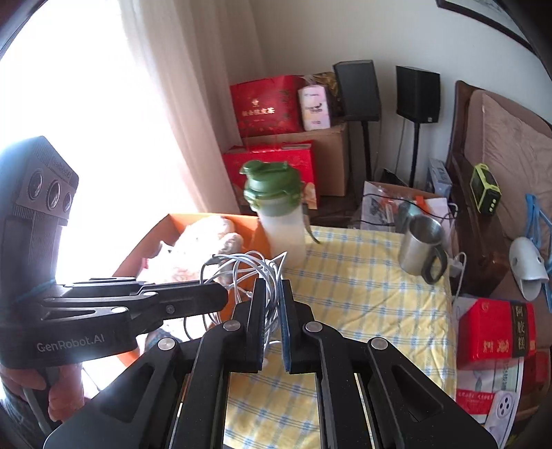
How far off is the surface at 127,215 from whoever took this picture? approximately 20.1 in
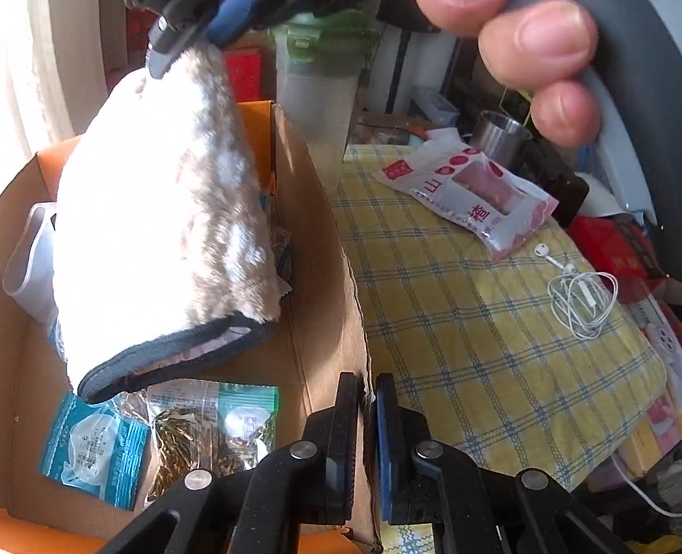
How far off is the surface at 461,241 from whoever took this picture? approximately 11.8 in
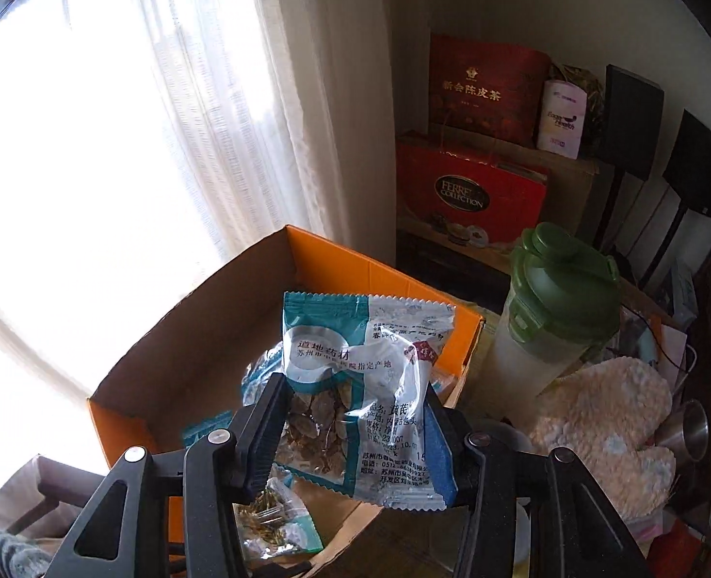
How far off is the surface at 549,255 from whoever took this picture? approximately 5.0 in
